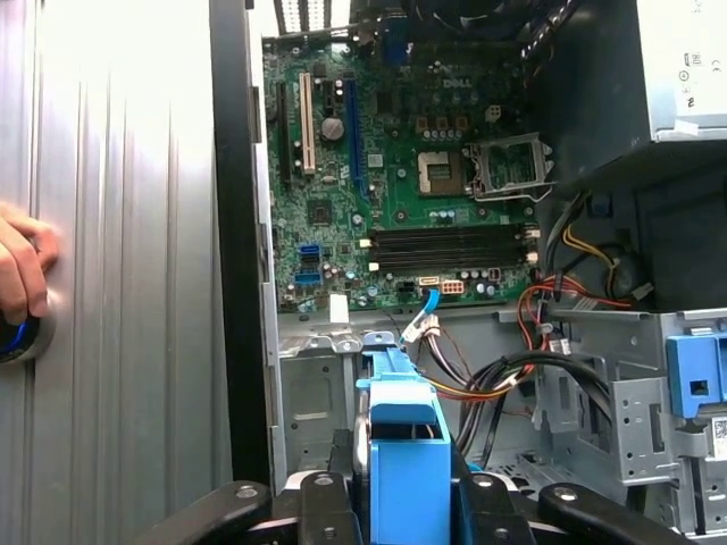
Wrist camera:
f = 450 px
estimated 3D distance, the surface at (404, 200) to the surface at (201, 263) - 19.0 cm
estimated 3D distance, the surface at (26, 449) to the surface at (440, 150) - 44.3 cm
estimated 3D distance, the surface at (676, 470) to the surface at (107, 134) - 49.8 cm
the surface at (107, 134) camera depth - 40.0 cm
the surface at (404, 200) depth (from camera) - 39.9 cm
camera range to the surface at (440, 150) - 40.4 cm
